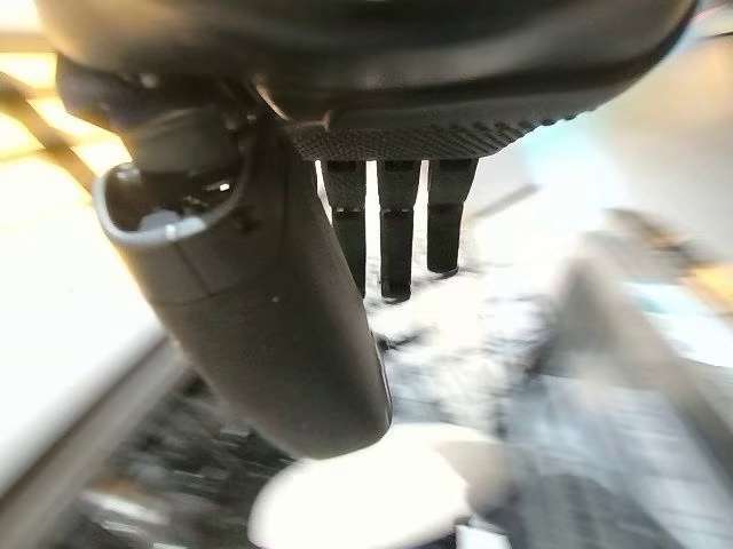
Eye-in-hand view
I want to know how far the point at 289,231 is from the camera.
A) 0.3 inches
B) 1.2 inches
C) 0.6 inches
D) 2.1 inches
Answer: D) 2.1 inches
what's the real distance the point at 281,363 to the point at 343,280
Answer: 0.8 inches.
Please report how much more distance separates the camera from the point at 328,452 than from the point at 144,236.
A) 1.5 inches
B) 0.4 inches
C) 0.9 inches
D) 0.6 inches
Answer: A) 1.5 inches
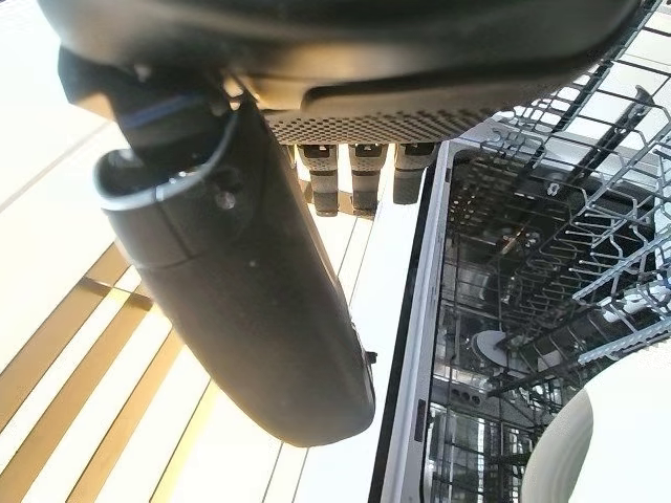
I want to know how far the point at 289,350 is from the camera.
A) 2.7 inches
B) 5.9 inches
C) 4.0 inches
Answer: A) 2.7 inches
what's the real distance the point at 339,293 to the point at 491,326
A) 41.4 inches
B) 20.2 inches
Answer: B) 20.2 inches
